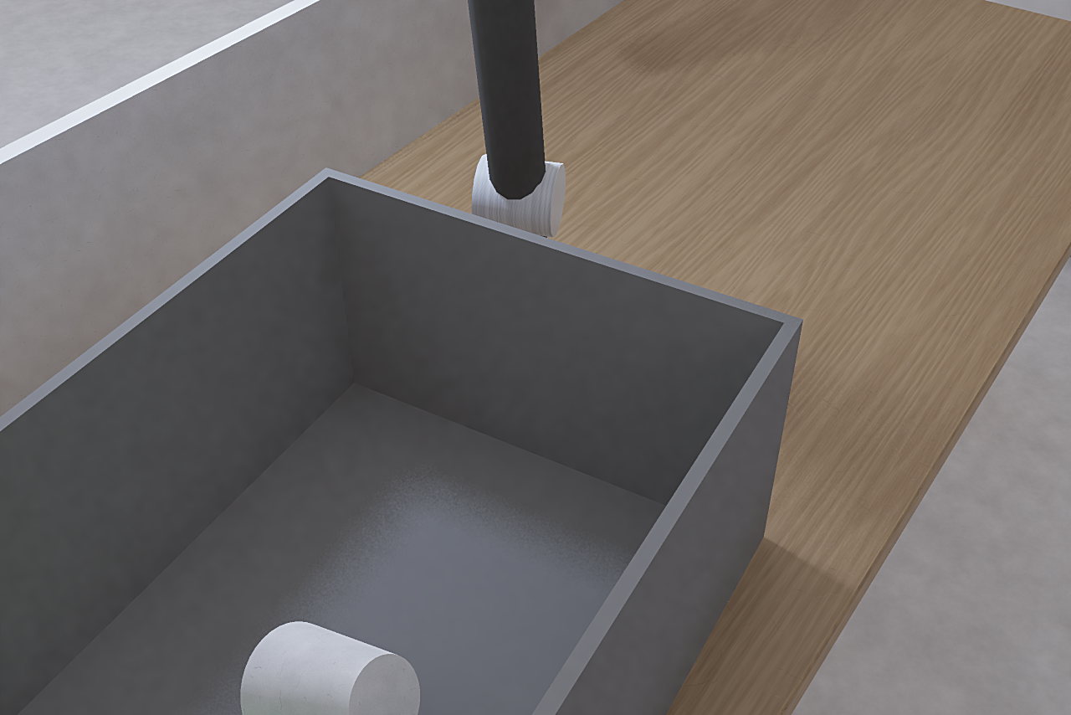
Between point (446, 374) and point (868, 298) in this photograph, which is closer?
point (446, 374)

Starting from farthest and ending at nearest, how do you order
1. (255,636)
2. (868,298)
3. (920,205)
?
(920,205) → (868,298) → (255,636)

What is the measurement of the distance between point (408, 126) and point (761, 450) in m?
0.73

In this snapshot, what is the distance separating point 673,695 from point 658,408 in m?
0.21

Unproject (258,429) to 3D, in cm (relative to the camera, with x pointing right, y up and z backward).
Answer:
(-22.5, -5.9, -100.0)

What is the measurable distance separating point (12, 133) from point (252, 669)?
102.73 inches

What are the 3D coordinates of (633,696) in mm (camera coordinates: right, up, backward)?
(59, -205, -741)

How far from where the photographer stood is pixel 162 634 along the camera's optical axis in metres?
0.90

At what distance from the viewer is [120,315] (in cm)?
115.7

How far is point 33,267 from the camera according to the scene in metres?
1.05

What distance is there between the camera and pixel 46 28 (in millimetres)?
3476

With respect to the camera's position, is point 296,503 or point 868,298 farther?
point 868,298

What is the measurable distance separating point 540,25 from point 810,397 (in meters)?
0.71

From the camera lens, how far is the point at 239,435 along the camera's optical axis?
0.98m

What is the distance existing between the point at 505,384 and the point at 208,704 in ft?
1.10

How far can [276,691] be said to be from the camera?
2.535 ft

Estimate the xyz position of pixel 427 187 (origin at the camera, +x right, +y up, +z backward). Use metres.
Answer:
(-0.120, 0.190, -1.369)

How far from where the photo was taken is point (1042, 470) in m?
2.15

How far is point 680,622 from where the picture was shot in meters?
0.79

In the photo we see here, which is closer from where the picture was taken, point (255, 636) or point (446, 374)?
point (255, 636)

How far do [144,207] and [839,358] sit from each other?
0.66 meters

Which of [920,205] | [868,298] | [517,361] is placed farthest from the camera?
[920,205]

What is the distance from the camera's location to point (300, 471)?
1.03 metres
